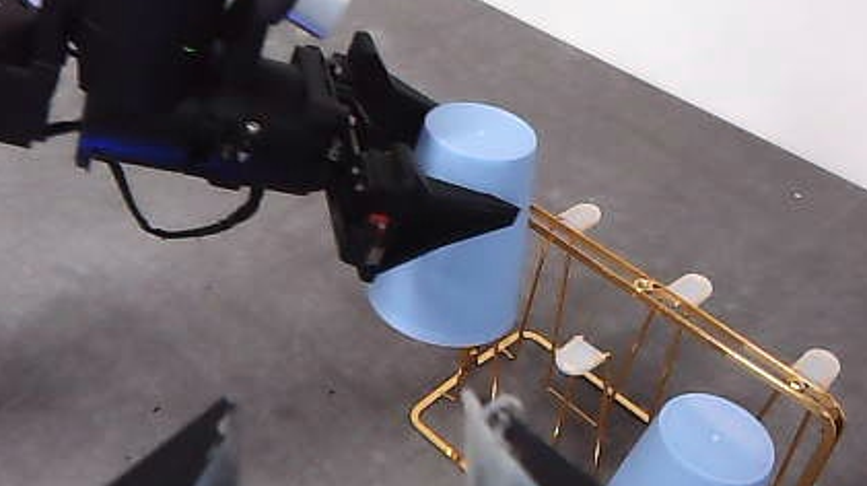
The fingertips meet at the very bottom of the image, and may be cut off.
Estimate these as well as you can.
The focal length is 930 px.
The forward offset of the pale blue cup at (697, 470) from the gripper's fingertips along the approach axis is 0.265 m.
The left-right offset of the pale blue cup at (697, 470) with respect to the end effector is 0.154 m right.
